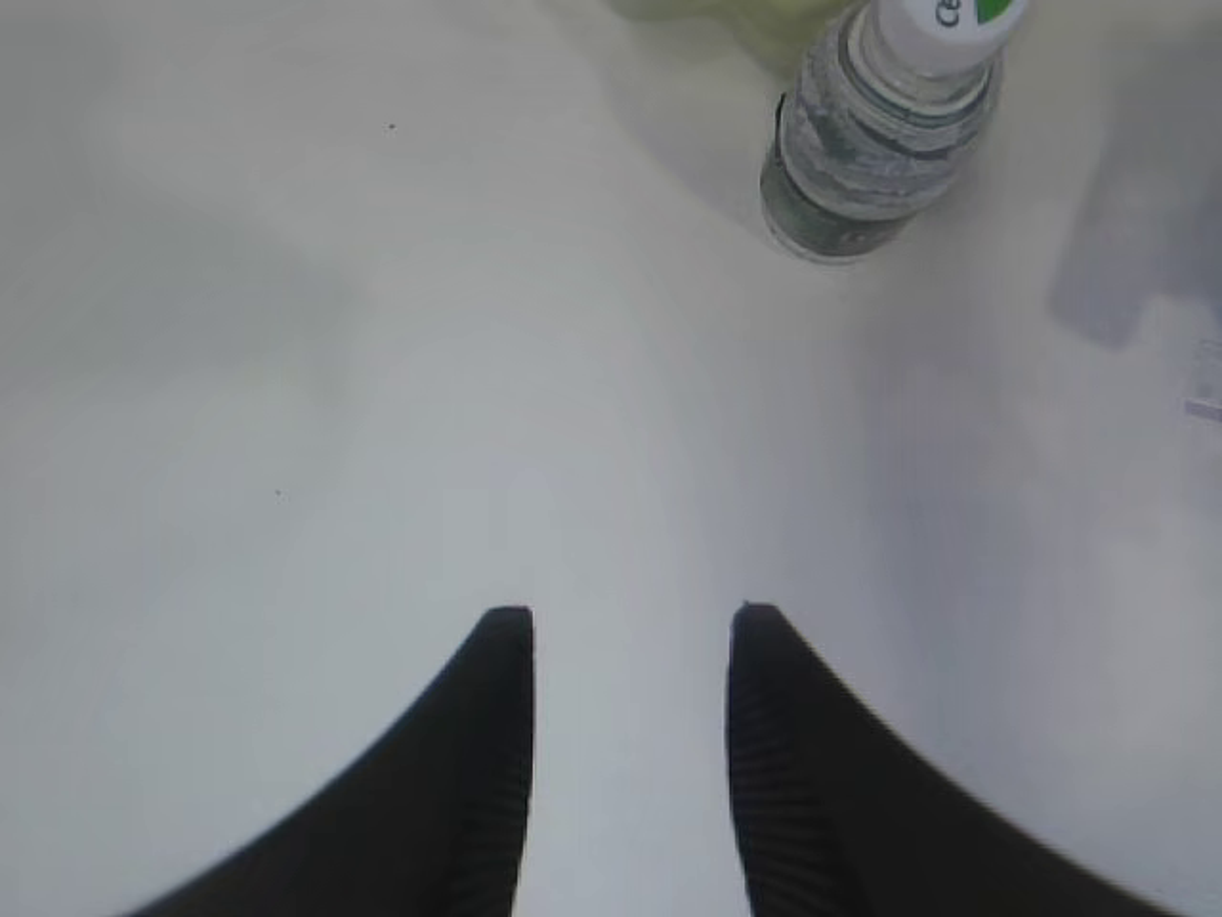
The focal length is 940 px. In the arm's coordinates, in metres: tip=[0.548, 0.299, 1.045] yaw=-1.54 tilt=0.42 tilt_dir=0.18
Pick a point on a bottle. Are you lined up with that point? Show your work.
Bottle: pixel (884, 115)
Spot straight below the gripper: (665, 543)
Error right in the image ≈ 0.060 m
Error up in the image ≈ 0.124 m
Image right, in the arm's axes = (cos(yaw), sin(yaw)) = (cos(-1.54), sin(-1.54)) = (0.031, -1.000)
Image up, in the arm's axes = (-sin(yaw), cos(yaw)) = (1.000, 0.031)
Move = error right × image right + error up × image up = 0.060 × (0.031, -1.000) + 0.124 × (1.000, 0.031) = (0.126, -0.056) m
New position = tip + move = (0.548, 0.299) + (0.126, -0.056) = (0.674, 0.243) m
Length of the move = √(0.126² + (-0.056)²) = 0.138 m
Lined up (within 0.02 m)? 0.138 ≥ 0.02, so no
